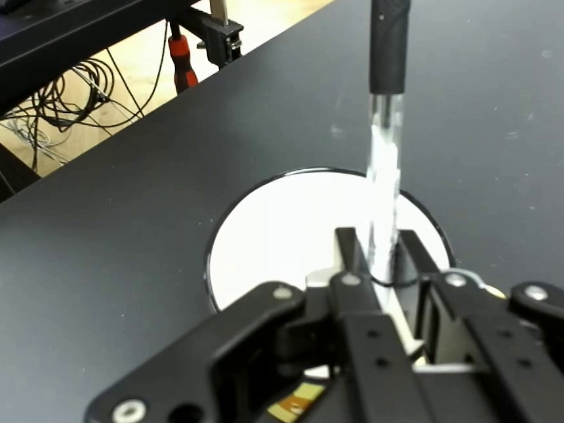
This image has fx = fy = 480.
1. Which object lies further away from the lens, point x=538, y=326 or point x=12, y=347?
point x=12, y=347
2. the depth at the point @ x=387, y=119?
14.3 centimetres
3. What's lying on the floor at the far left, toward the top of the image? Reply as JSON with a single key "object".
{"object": "tangled cables"}
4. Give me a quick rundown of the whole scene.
A black gripper is at the bottom of the view, with an upright utensil-like tool with a black handle and shiny shaft at its fingers. Behind it, a white round dish with a dark rim sits on a dark grey tabletop. Past the table edge at upper left there are tangled cables on a light floor and a red and black handle.
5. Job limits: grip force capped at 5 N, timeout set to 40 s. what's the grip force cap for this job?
5 N
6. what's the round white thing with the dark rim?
A plate or shallow dish
